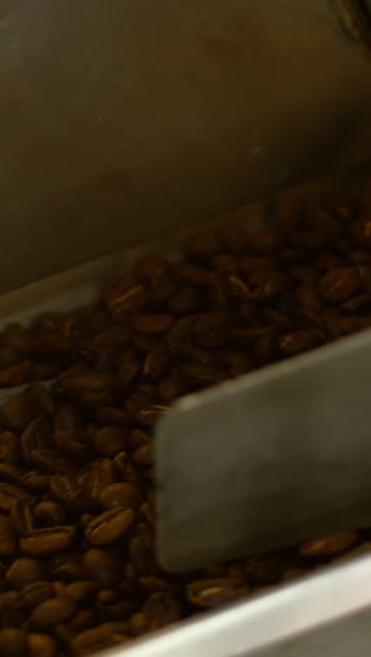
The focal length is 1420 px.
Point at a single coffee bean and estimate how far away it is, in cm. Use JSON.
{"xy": [215, 591], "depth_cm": 26.7}
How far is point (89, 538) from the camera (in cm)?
29.5
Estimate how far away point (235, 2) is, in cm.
33.2
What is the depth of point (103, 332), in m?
0.35
